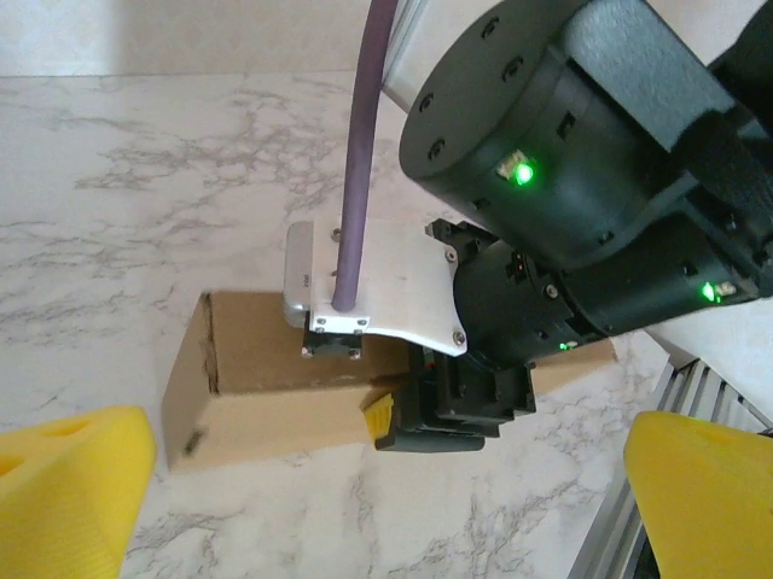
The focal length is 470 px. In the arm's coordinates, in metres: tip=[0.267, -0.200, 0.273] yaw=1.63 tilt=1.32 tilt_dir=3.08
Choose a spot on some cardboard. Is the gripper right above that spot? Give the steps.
Cardboard: at (245, 398)
Going straight down, the gripper lands: below the image
Offset right in the image: about -0.020 m
Offset up in the image: about 0.065 m
Image right, in the arm's axes = (cos(yaw), sin(yaw)) = (cos(1.63), sin(1.63)) = (-0.059, 0.998)
Image up, in the arm's axes = (-sin(yaw), cos(yaw)) = (-0.998, -0.059)
Move = offset right * image right + offset up * image up = -0.020 * (-0.059, 0.998) + 0.065 * (-0.998, -0.059) = (-0.064, -0.024) m
Target = tip + move = (0.267, -0.200) + (-0.064, -0.024) = (0.203, -0.224) m
Distance to move = sqrt((-0.064)^2 + (-0.024)^2) = 0.068 m
Lined up (within 0.02 m)? 0.068 >= 0.02, so no
